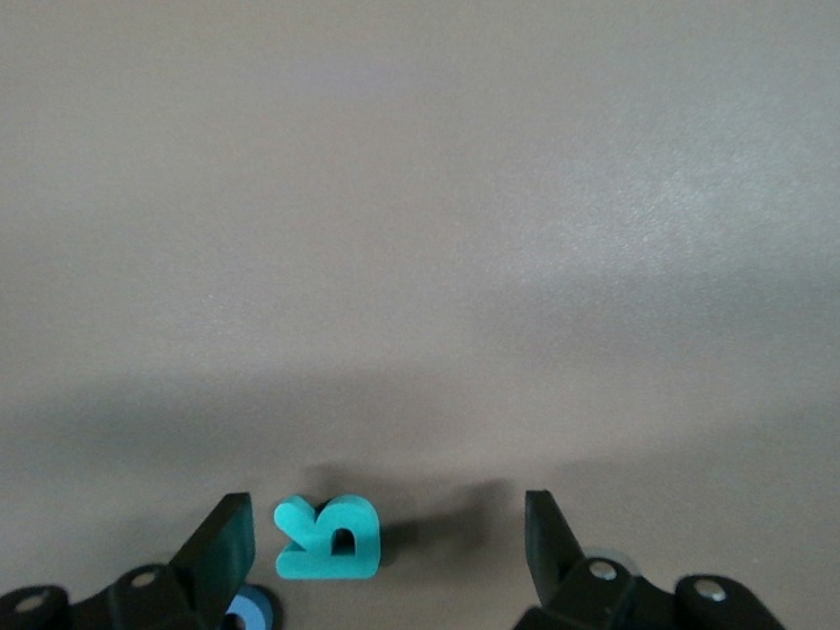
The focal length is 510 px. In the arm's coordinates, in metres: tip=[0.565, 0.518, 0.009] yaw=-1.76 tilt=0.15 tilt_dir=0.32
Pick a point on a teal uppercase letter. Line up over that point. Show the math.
Teal uppercase letter: at (328, 537)
Spot straight below the gripper: (393, 491)
Error right in the picture ≈ -0.020 m
Error up in the picture ≈ -0.012 m
Picture right, in the arm's axes = (cos(yaw), sin(yaw)) = (cos(-1.76), sin(-1.76)) = (-0.188, -0.982)
Picture up, in the arm's axes = (-sin(yaw), cos(yaw)) = (0.982, -0.188)
Move = error right · picture right + error up · picture up = -0.020 · (-0.188, -0.982) + (-0.012) · (0.982, -0.188) = (-0.008, 0.022) m
Target = tip + move = (0.565, 0.518) + (-0.008, 0.022) = (0.557, 0.540) m
Length of the move = √((-0.008)² + 0.022²) = 0.023 m
Already lined up (within 0.02 m)? 0.023 ≥ 0.02, so no
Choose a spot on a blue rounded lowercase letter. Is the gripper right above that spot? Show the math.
Blue rounded lowercase letter: at (253, 610)
Spot straight below the gripper: (393, 491)
Error right in the picture ≈ -0.046 m
Error up in the picture ≈ -0.037 m
Picture right, in the arm's axes = (cos(yaw), sin(yaw)) = (cos(-1.76), sin(-1.76)) = (-0.188, -0.982)
Picture up, in the arm's axes = (-sin(yaw), cos(yaw)) = (0.982, -0.188)
Move = error right · picture right + error up · picture up = -0.046 · (-0.188, -0.982) + (-0.037) · (0.982, -0.188) = (-0.028, 0.052) m
Target = tip + move = (0.565, 0.518) + (-0.028, 0.052) = (0.537, 0.570) m
Length of the move = √((-0.028)² + 0.052²) = 0.059 m
Lined up (within 0.02 m)? 0.059 ≥ 0.02, so no
